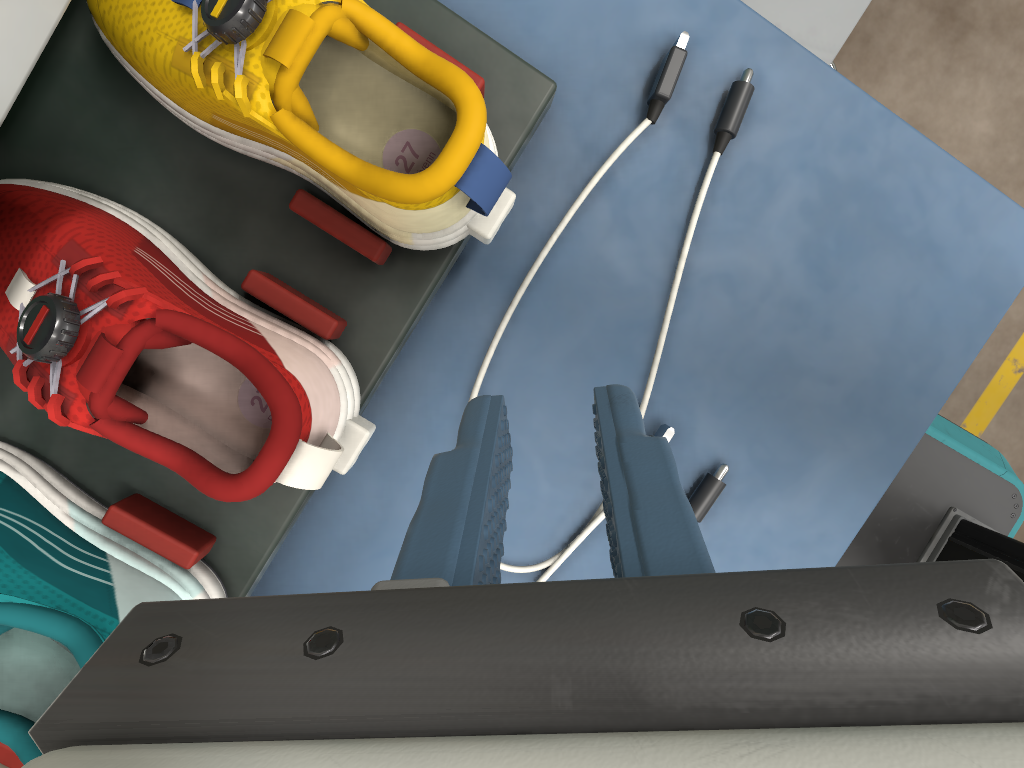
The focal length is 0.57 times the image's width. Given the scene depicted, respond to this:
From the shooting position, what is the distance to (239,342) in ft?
0.71

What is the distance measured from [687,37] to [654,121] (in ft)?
0.14

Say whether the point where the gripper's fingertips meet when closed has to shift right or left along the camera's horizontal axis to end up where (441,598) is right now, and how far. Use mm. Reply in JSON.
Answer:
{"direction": "left", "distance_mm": 20}

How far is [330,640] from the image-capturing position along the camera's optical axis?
0.231ft

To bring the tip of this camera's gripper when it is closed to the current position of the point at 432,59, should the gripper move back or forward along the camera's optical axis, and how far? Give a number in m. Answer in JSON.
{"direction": "forward", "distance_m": 0.044}

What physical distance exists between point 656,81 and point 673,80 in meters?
0.01

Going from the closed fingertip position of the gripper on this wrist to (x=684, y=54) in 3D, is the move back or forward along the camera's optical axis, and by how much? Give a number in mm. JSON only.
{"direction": "forward", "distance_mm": 133}

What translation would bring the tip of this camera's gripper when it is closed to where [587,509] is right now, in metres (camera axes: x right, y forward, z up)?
(0.032, 0.171, -0.060)

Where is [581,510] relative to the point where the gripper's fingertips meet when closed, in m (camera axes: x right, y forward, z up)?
(0.028, 0.170, -0.061)

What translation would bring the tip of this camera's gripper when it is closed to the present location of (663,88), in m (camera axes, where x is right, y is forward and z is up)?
(0.065, 0.134, 0.158)

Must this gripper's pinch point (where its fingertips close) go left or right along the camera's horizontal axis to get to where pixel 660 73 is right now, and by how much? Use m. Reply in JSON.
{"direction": "right", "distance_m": 0.064}

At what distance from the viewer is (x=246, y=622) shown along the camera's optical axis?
75mm

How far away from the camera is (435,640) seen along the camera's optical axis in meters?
0.07

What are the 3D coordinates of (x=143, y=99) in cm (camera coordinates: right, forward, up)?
(-16.9, 27.3, 13.1)

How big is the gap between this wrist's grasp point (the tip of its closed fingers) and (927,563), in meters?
0.10

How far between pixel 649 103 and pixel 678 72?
2.0cm

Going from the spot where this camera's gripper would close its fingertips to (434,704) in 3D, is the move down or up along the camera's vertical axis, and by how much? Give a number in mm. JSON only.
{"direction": "down", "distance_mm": 22}

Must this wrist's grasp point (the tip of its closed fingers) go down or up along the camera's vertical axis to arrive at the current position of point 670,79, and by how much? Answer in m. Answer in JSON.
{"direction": "up", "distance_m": 0.163}

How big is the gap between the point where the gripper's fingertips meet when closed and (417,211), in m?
0.11

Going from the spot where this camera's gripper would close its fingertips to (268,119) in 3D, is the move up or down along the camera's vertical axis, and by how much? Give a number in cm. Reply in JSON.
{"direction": "up", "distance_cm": 10.1}
